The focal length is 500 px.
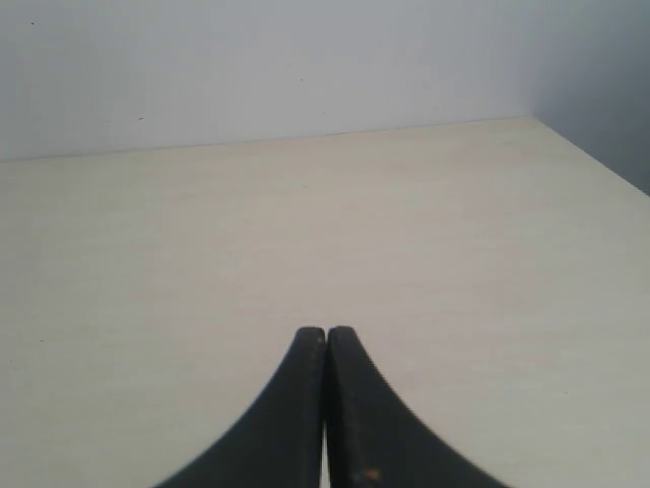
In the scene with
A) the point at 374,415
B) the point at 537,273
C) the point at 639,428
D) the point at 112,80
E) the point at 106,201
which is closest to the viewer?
the point at 374,415

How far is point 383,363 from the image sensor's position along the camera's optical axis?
1.132 feet

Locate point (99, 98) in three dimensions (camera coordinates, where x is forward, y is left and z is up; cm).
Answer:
(62.0, 27.6, 15.4)

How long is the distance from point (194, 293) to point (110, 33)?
348mm

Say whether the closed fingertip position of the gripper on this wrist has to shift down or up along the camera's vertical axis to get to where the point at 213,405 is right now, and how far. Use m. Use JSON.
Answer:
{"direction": "down", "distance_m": 0.083}

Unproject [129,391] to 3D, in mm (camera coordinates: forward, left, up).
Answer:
(331, 127, -110)

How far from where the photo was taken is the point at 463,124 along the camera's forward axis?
699 millimetres

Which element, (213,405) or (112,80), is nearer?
(213,405)

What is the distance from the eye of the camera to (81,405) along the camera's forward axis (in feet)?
1.062

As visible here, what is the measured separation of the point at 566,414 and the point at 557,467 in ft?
0.126

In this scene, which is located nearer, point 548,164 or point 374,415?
point 374,415

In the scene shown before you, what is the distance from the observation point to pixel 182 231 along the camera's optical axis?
0.492 m

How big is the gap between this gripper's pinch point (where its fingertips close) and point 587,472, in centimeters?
23.9

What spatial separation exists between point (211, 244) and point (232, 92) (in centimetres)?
24.7

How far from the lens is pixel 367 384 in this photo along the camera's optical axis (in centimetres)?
8.9

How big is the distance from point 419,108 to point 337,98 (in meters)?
0.115

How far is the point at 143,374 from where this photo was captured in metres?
0.343

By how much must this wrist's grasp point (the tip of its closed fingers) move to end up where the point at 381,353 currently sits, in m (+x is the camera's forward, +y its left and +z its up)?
(0.232, -0.041, -0.059)

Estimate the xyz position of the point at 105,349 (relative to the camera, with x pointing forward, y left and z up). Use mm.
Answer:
(364, 158, -90)

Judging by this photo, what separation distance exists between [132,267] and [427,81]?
434mm

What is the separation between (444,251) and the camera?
0.450 m

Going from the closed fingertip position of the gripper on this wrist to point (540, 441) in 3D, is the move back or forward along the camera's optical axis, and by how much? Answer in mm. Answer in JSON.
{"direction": "forward", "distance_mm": 173}

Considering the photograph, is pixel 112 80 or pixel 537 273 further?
pixel 112 80

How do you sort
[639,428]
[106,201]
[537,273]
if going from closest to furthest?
1. [639,428]
2. [537,273]
3. [106,201]

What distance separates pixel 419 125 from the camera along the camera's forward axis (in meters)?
0.694

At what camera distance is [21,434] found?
1.004 ft

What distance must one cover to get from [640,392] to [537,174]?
0.987 ft
